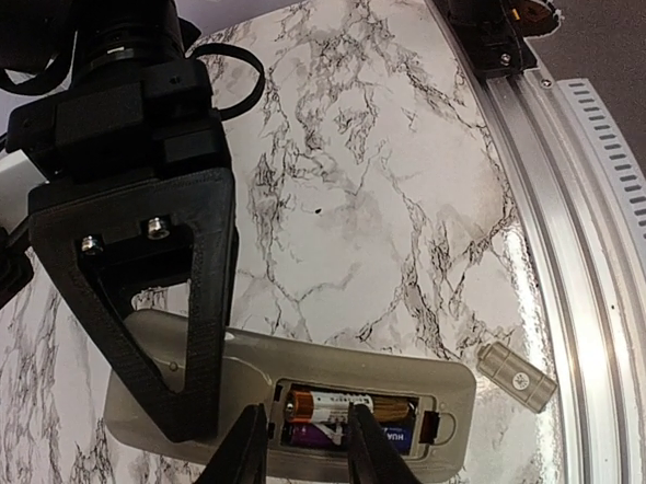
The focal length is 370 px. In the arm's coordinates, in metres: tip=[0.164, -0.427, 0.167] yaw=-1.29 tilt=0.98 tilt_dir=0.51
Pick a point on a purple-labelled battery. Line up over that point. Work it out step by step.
Purple-labelled battery: pixel (307, 435)
Going straight down, the gripper lands at: (322, 421)
Offset right in the image ≈ -0.006 m
Offset up in the image ≈ -0.005 m
Image right, in the arm's axes = (cos(yaw), sin(yaw)) = (cos(-1.29), sin(-1.29)) = (0.277, -0.961)
Image up, in the arm's axes = (-sin(yaw), cos(yaw)) = (0.961, 0.277)
Move = offset right × image right + offset up × image up = -0.006 × (0.277, -0.961) + (-0.005) × (0.961, 0.277) = (-0.006, 0.004) m
Goal = tip + move = (0.164, -0.427) + (-0.006, 0.004) = (0.158, -0.423) m
Length of the move = √((-0.006)² + 0.004²) = 0.007 m
Lined up already (within 0.02 m)? 0.007 < 0.02, so yes
